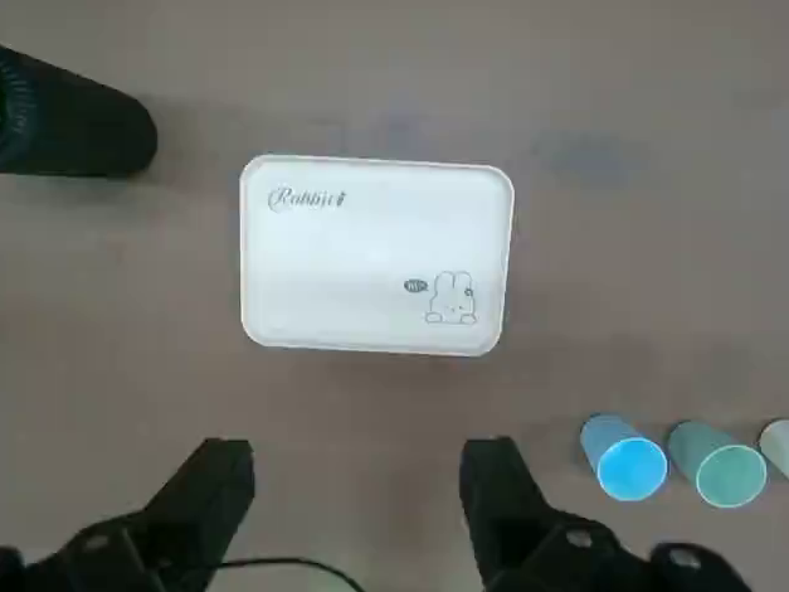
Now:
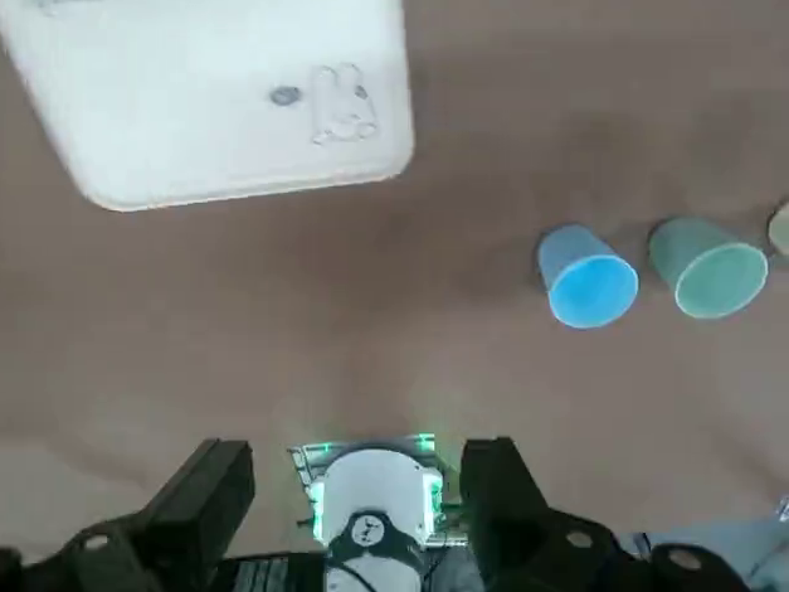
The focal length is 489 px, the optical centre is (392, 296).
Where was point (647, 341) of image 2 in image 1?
[667, 531]
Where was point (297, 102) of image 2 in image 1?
[422, 291]
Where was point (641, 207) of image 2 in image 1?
[662, 408]
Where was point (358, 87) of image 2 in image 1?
[467, 288]
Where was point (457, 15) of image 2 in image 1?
[544, 256]
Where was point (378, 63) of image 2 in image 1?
[486, 276]
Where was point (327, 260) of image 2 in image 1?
[412, 413]
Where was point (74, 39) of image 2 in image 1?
[283, 227]
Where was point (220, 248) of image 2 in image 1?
[329, 389]
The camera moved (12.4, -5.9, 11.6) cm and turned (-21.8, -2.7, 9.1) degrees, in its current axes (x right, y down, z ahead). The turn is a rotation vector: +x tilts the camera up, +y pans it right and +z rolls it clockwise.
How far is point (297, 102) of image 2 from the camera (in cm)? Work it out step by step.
Same point in image 1: (422, 291)
Lens distortion: small
Corrected for the turn = (422, 291) rotated by (21.8, 2.7, -9.1) degrees = (432, 88)
Shift in x = 432 - 297 = 135 px
Pixels from centre = 432 - 392 = 40 px
Depth = (focal length * move right - pixels from centre * move ahead) / shift = (489 * 12.4 - 40 * 11.6) / 135 = (6063.6 - 464) / 135 = 5599.6 / 135 = 41.5 cm
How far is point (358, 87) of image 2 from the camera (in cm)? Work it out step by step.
Same point in image 1: (467, 288)
Lens distortion: small
Corrected for the turn = (467, 288) rotated by (21.8, 2.7, -9.1) degrees = (480, 75)
Shift in x = 480 - 358 = 122 px
Pixels from centre = 480 - 392 = 88 px
Depth = (focal length * move right - pixels from centre * move ahead) / shift = (489 * 12.4 - 88 * 11.6) / 122 = (6063.6 - 1020.8) / 122 = 5042.8 / 122 = 41.3 cm
